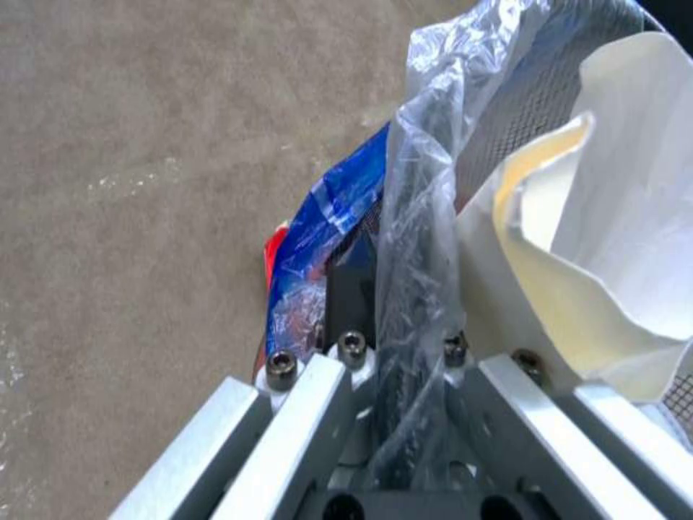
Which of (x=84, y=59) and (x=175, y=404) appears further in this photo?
(x=84, y=59)

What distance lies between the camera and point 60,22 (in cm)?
70.8

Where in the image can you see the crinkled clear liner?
(419, 217)

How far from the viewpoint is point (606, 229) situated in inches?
3.94

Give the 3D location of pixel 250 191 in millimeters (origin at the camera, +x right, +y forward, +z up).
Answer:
(-187, 680, 95)

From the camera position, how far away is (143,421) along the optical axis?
1.502 feet

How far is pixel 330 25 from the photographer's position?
1.04 metres

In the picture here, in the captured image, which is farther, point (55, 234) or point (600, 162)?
point (55, 234)

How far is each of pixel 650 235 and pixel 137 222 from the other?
0.64 metres

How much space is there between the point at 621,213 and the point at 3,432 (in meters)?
0.59

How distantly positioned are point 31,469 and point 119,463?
0.09 metres

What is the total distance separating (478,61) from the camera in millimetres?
107

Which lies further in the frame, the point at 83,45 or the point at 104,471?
the point at 83,45

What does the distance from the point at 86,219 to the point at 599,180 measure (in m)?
0.66

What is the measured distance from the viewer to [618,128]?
9.9 cm

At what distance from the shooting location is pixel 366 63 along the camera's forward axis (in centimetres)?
100.9

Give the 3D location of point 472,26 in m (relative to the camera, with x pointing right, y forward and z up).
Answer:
(0.040, 0.115, 0.056)

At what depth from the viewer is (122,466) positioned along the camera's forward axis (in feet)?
1.41
